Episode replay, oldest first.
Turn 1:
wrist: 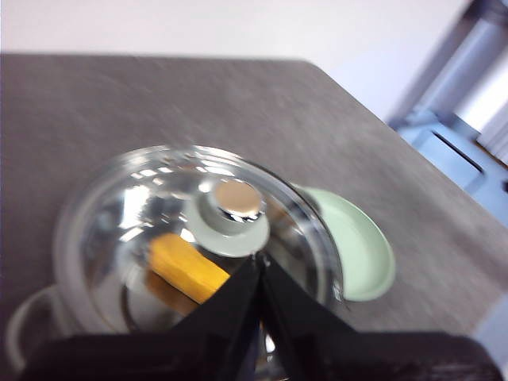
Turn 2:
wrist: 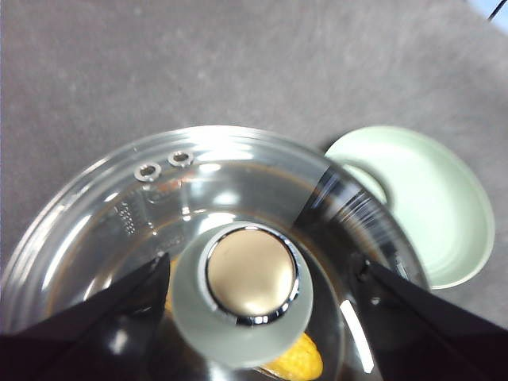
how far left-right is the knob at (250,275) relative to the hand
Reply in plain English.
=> The left/right displacement of the knob at (250,275) relative to the tool tip is 0.004 metres to the left.
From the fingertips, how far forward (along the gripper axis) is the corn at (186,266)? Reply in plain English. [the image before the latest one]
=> Depth-wise, along the approach, the corn at (186,266) lies in front of the fingers by 0.150 metres.
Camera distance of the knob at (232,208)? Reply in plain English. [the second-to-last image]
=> The distance between the lens and the knob at (232,208) is 0.260 metres.
